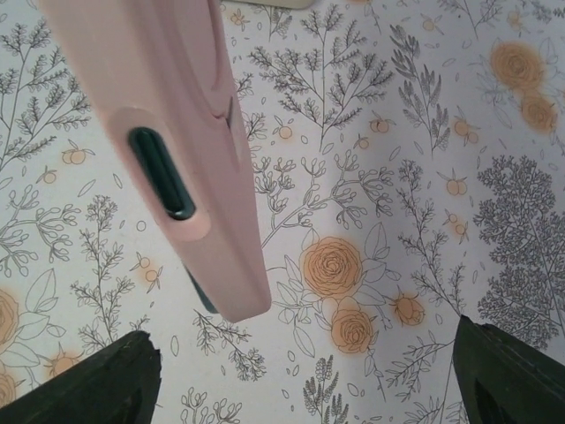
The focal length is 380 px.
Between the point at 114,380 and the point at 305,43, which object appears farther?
the point at 305,43

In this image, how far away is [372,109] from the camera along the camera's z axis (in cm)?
27.0

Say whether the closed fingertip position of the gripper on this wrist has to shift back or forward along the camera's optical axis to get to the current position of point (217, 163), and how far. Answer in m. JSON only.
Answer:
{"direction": "back", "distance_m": 0.017}

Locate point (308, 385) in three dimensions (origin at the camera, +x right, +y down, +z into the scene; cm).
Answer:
(1.6, 10.3, 22.3)

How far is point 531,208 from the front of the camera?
0.854 feet

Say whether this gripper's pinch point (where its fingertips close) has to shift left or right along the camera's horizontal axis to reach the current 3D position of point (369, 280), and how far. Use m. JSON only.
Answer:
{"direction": "right", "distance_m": 0.048}

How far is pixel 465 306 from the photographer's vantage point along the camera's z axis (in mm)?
240

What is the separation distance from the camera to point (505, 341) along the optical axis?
7.7cm

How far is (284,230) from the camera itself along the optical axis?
0.245 m

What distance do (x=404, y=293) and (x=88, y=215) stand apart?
0.669ft

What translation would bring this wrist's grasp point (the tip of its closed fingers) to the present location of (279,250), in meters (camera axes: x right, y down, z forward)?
(-0.010, -0.010, 0.147)

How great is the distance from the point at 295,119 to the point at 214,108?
0.620 ft

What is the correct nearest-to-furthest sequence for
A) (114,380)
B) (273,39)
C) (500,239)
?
(114,380)
(500,239)
(273,39)

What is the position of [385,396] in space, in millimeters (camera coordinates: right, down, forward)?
(62, 112, 224)

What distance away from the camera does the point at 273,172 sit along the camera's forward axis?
0.254 meters

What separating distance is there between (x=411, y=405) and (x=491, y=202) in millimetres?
147

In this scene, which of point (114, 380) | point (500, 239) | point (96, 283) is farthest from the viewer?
point (500, 239)

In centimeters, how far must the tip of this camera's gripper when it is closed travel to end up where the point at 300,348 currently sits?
14.2

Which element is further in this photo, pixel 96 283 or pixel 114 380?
pixel 96 283

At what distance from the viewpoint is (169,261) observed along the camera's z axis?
23.6cm

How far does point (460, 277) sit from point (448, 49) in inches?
6.96

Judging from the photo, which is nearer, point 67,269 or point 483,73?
point 67,269

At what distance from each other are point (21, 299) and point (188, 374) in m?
0.105

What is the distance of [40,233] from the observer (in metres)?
0.235

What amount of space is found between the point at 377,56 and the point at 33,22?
241 mm

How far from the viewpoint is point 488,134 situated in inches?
10.70

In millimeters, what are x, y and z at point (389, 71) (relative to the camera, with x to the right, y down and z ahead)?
(80, -105, 279)
